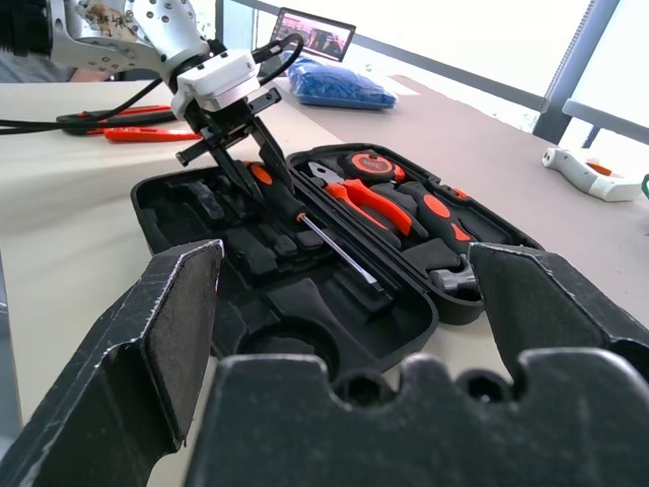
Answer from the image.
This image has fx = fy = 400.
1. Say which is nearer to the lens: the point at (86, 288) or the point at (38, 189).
point at (86, 288)
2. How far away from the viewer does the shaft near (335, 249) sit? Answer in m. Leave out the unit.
0.299
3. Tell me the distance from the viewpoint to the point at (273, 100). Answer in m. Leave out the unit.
0.327
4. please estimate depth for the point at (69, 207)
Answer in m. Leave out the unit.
0.336
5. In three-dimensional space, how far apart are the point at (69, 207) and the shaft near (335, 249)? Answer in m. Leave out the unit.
0.229
